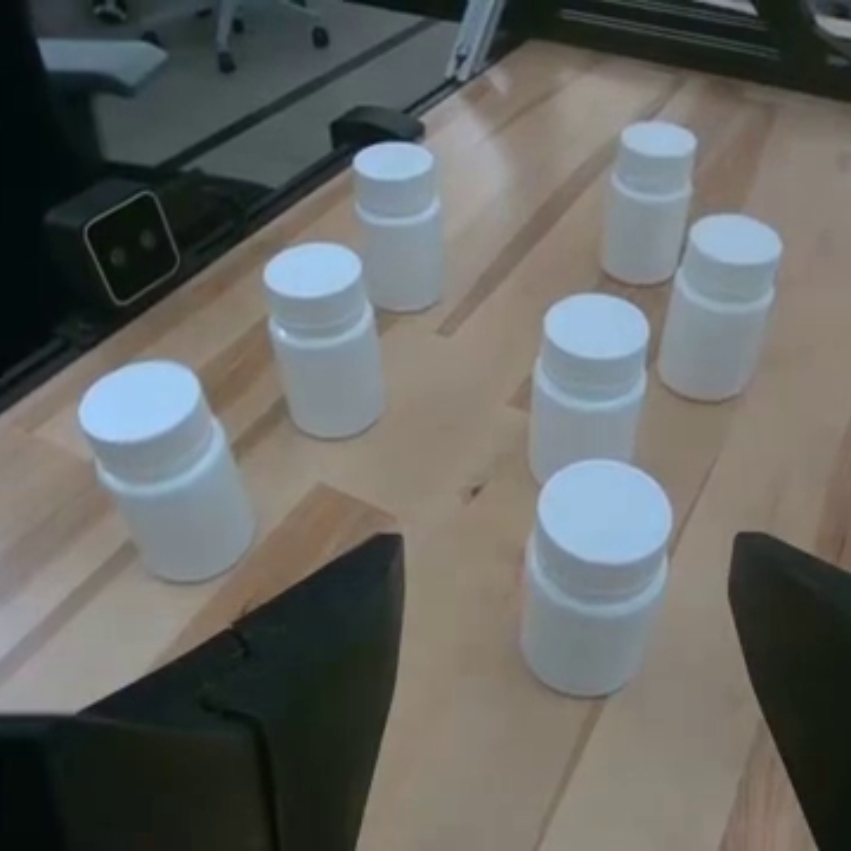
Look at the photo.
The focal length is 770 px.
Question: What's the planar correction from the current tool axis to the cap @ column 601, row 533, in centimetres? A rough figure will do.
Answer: Right 2 cm and down 4 cm

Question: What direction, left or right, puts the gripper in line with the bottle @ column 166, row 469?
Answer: Left

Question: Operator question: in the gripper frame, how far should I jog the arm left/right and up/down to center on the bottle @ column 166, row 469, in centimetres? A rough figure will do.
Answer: Left 11 cm and down 4 cm

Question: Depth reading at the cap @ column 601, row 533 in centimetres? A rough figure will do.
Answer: 20 cm

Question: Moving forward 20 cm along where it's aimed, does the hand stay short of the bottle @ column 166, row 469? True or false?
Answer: False

